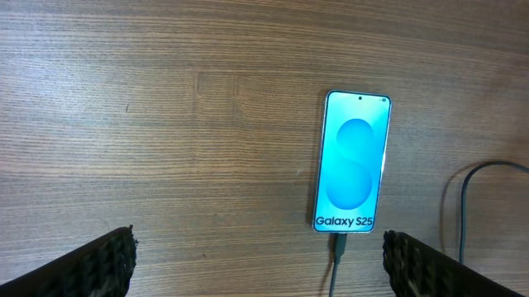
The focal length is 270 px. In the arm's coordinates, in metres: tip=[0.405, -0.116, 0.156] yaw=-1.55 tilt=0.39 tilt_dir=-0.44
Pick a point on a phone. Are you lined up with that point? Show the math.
Phone: pixel (357, 111)
Spot straight below the gripper: (233, 165)
Error right in the image ≈ 0.122 m
Error up in the image ≈ 0.053 m
Image right, in the arm's axes = (cos(yaw), sin(yaw)) = (cos(-1.55), sin(-1.55)) = (0.021, -1.000)
Image up, in the arm's axes = (-sin(yaw), cos(yaw)) = (1.000, 0.021)
Move = error right * image right + error up * image up = 0.122 * (0.021, -1.000) + 0.053 * (1.000, 0.021) = (0.056, -0.121) m
Goal = tip + move = (0.405, -0.116) + (0.056, -0.121) = (0.461, -0.237) m
Distance to move = sqrt(0.056^2 + (-0.121)^2) = 0.133 m
Lined up (within 0.02 m)? 0.133 >= 0.02, so no
